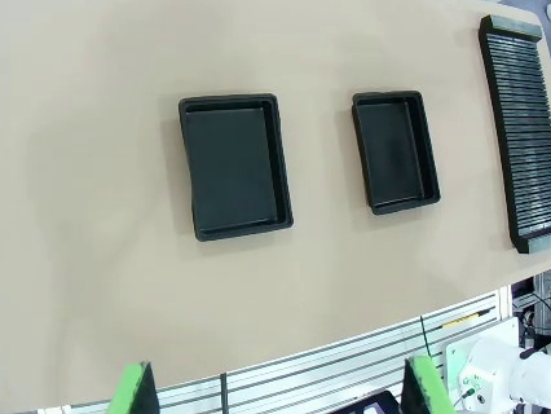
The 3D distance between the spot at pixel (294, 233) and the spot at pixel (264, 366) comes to 27.7 centimetres.
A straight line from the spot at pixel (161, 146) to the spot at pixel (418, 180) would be 42.7 centimetres long.
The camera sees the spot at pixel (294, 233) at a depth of 67.8 centimetres.
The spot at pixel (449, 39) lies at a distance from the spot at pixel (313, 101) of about 33.9 centimetres.
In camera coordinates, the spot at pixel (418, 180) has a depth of 76.7 centimetres.
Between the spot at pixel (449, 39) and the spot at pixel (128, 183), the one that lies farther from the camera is the spot at pixel (449, 39).
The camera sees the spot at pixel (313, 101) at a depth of 69.9 centimetres.
